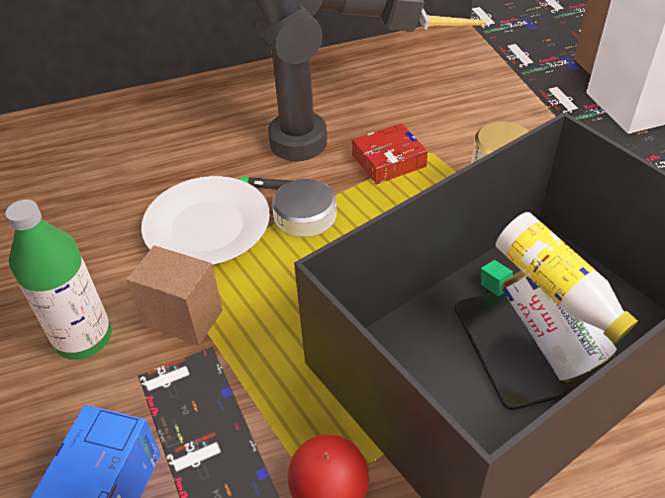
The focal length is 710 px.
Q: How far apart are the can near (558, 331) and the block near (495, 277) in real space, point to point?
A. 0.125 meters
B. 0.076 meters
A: A
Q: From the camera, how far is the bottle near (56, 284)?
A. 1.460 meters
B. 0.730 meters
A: B
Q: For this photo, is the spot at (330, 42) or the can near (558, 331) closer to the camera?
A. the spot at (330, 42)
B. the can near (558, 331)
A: B
